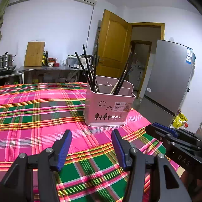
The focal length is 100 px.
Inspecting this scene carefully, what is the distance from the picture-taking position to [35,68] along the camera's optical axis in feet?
3.30

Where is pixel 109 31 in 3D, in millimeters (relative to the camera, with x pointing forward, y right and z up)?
(1388, 188, 1259)

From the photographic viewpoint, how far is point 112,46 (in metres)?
1.59

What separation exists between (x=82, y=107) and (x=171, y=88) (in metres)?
0.97

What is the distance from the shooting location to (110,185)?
0.423 feet

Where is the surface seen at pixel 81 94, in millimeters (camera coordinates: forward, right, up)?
(498, -105, 36)

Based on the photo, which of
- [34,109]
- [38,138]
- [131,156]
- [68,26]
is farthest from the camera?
[68,26]

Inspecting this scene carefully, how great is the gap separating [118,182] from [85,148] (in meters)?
0.11

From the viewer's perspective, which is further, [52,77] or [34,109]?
[52,77]

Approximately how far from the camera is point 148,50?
2.47 m

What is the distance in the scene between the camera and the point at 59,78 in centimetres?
150.8

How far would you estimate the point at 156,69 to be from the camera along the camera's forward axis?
95.4cm

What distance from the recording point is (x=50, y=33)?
1.15 metres

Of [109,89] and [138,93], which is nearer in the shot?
[109,89]

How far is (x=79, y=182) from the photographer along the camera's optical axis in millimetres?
123

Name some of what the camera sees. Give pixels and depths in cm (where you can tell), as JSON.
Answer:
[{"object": "table", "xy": [14, 111], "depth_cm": 23.5}, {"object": "fridge", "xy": [170, 74], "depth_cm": 81.8}, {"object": "cutting board", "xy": [35, 53], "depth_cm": 112.3}, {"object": "pot", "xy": [5, 61]}, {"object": "steel counter", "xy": [49, 68], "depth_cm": 110.5}]

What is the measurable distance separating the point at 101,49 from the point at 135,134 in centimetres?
155.1

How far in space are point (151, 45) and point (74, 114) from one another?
3140mm
